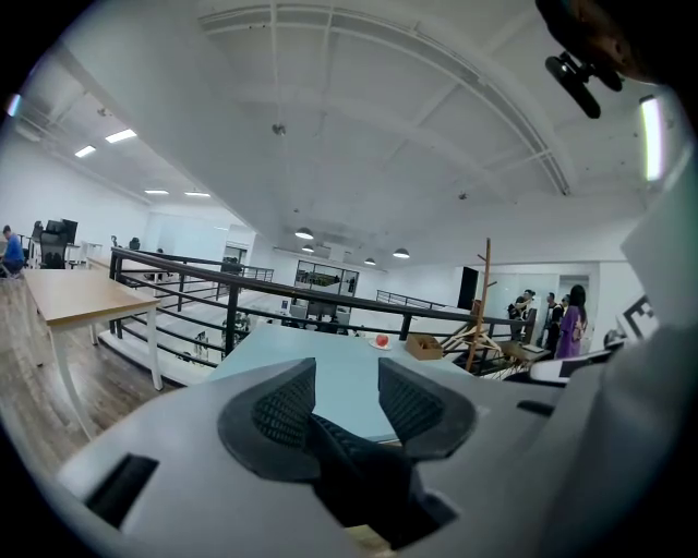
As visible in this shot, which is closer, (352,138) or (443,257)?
(352,138)

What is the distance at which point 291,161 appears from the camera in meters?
3.161

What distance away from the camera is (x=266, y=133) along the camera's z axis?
2330 millimetres

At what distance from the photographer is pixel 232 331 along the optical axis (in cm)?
106.3

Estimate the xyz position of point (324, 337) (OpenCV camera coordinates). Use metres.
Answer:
(-0.149, 0.389, 1.020)

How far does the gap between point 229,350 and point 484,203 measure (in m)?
5.298

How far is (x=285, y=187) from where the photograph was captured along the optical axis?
13.771 feet

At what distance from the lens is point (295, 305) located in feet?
28.492

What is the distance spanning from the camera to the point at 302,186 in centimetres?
409.7

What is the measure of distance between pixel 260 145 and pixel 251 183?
2.770 feet

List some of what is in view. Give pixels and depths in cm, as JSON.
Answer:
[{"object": "desk", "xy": [273, 342], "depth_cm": 77.8}]

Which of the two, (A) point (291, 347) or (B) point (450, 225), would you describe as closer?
(A) point (291, 347)

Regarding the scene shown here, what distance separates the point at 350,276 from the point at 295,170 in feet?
16.959

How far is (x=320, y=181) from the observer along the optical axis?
150.32 inches

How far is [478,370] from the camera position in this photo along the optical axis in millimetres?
1689

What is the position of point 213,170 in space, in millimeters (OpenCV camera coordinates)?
(-2072, -1652, 1841)

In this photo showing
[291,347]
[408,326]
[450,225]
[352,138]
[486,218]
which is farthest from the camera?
[450,225]

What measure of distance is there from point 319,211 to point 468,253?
485.3 cm
